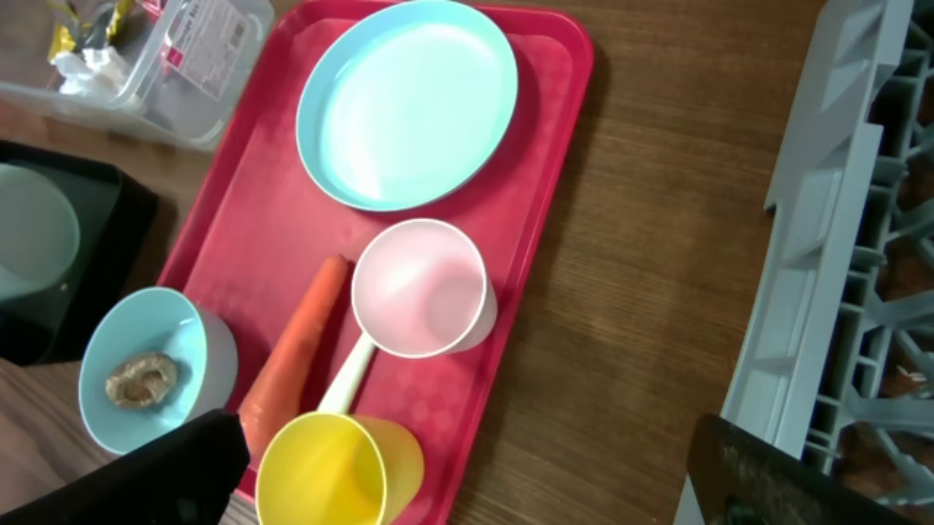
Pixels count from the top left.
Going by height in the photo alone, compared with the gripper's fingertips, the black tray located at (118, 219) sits higher.
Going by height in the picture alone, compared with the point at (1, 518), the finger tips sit higher.
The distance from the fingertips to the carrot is 27.0 centimetres.
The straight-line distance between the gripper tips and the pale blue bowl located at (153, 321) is 38.1 centimetres.
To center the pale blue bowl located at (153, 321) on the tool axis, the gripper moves 25.2 centimetres to the left and 13.2 centimetres down.
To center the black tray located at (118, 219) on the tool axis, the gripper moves 30.1 centimetres to the left and 6.5 centimetres down.
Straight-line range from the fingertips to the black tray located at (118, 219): 43.8 centimetres.
